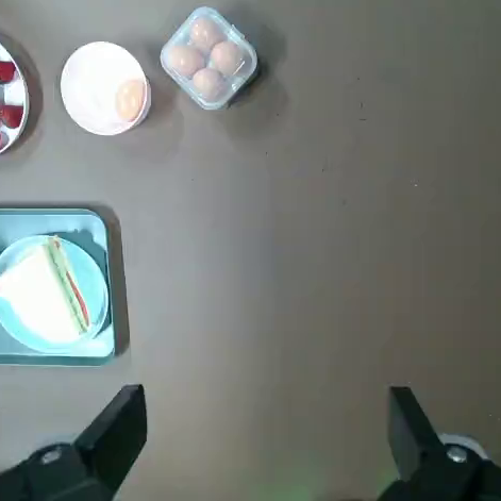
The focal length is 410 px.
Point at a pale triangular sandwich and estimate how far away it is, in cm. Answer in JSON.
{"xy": [39, 287], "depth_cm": 58.5}
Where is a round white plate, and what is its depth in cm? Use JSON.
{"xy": [98, 67], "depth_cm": 56.0}
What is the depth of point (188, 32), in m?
0.516
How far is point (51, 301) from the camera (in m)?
0.596
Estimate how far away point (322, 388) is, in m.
0.646
